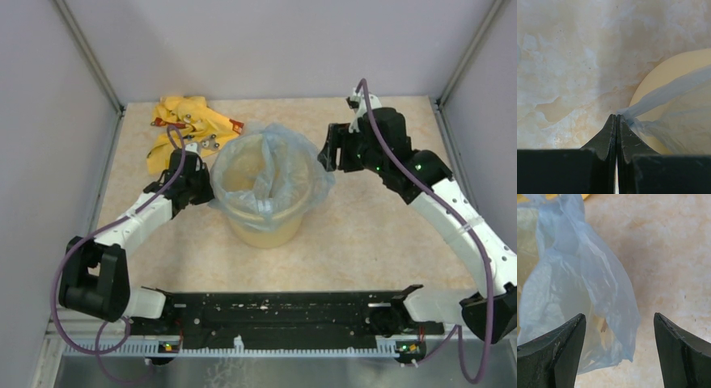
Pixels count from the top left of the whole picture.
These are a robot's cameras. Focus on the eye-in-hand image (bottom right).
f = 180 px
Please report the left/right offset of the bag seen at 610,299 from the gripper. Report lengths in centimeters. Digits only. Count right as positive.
-1.1

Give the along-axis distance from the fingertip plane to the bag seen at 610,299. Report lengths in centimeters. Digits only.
3.6

